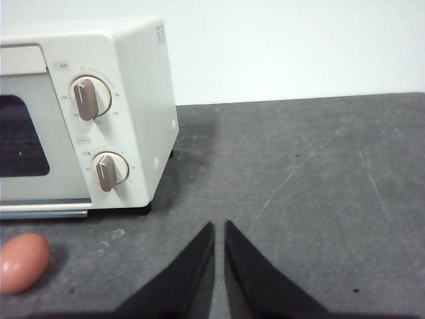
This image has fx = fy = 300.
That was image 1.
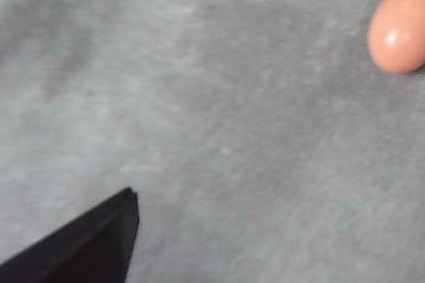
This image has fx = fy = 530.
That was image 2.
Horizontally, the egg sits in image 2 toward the right.
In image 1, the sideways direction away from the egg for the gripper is right.
